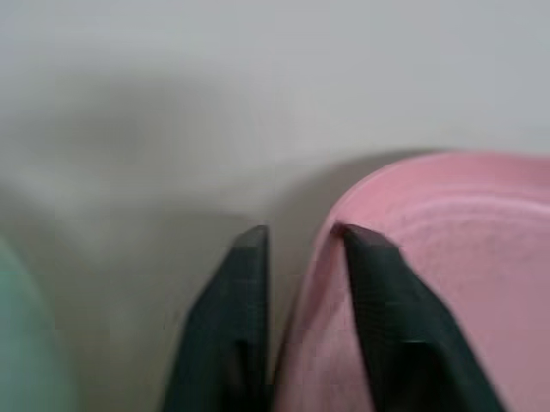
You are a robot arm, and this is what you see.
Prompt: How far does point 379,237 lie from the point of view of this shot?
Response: 3.4 inches

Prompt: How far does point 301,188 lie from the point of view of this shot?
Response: 4.7 inches

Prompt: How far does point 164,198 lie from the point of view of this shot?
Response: 4.4 inches

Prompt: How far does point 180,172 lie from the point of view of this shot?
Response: 4.5 inches

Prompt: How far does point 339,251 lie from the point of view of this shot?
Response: 4.1 inches

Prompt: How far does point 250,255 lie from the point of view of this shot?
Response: 3.1 inches

